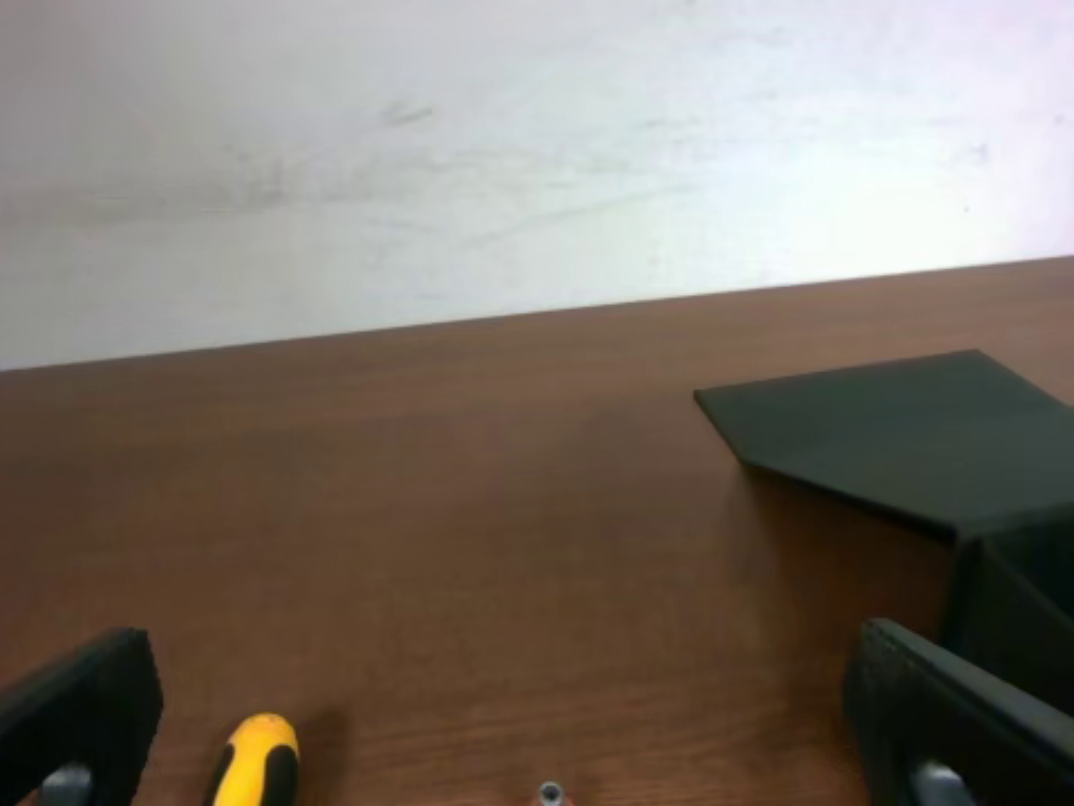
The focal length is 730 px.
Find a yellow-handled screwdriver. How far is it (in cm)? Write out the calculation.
Pixel: (258, 773)
Edges: (220, 760), (298, 760)
Span in pixels = 298 − 220 = 78 px
True span ≈ 2.6 cm
Distance = focal length × true span ÷ span in pixels = 730 × 2.6 ÷ 78 = 24.3 cm
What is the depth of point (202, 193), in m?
0.572
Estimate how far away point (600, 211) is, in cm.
60.2
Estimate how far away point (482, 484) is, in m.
0.422
